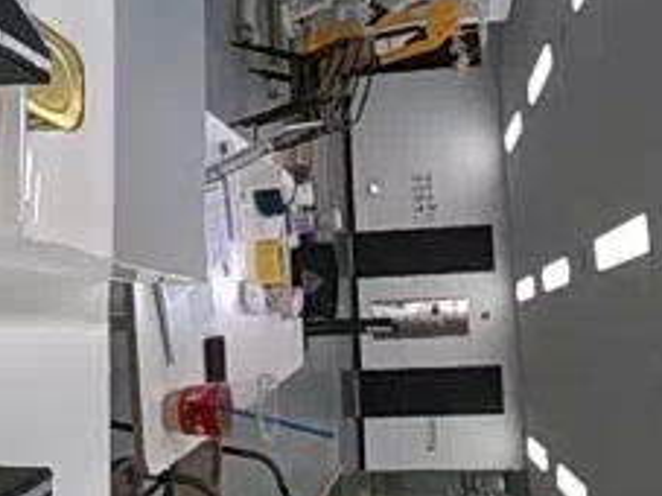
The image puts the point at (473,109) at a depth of 25.8 feet.
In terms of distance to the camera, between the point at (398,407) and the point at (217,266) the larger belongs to the point at (398,407).
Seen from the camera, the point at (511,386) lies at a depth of 24.3 feet.
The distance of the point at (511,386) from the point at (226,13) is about 17.8 feet.
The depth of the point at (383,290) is 26.2 feet.
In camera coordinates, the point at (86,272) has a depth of 1.5 feet.
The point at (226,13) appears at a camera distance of 13.0 feet.
